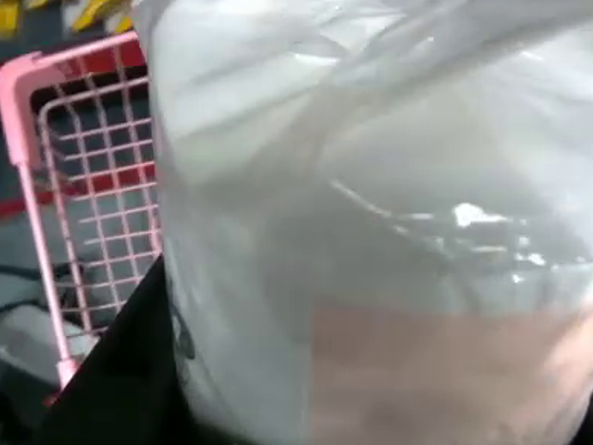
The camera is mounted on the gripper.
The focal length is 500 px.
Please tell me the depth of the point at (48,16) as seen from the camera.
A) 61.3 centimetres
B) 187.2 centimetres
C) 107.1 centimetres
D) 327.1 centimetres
A
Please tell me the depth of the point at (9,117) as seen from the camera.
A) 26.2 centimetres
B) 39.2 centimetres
B
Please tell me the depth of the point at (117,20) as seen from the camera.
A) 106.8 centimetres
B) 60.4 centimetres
B
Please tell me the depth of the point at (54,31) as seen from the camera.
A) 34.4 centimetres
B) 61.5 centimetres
B
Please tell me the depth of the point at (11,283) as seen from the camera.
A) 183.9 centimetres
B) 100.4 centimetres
B
